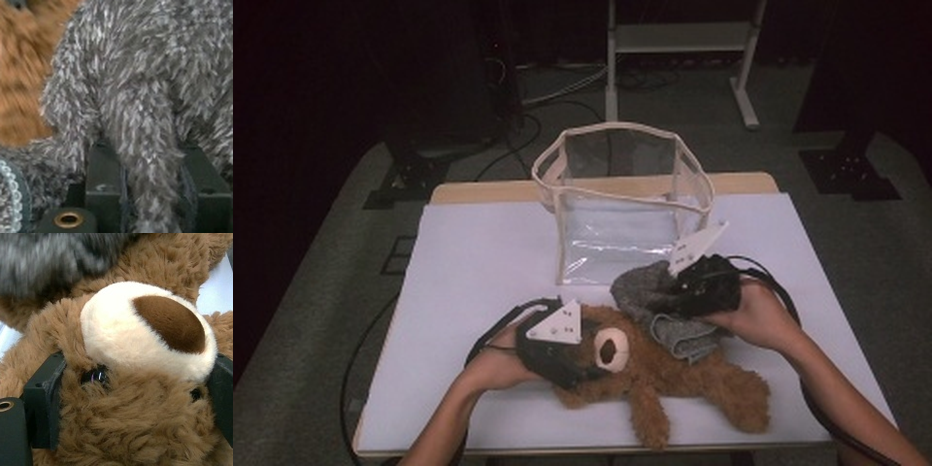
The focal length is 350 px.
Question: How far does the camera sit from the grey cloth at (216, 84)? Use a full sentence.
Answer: In camera coordinates, the grey cloth at (216, 84) has a depth of 9.8 cm.

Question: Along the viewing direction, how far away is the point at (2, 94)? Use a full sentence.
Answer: The distance from the camera to the point at (2, 94) is 13.2 cm.

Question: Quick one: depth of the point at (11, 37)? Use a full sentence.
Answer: The point at (11, 37) appears at a camera distance of 13.5 cm.

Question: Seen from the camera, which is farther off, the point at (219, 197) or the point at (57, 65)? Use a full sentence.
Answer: Of the two, the point at (219, 197) and the point at (57, 65), the farther is the point at (57, 65).

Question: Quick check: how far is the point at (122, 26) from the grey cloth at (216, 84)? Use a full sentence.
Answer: A straight line from the point at (122, 26) to the grey cloth at (216, 84) would be 3.1 cm long.

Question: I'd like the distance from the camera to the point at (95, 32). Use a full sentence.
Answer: From where the picture was taken, the point at (95, 32) is about 10.1 cm away.

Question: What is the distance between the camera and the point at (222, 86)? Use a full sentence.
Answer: The camera sees the point at (222, 86) at a depth of 9.8 cm.

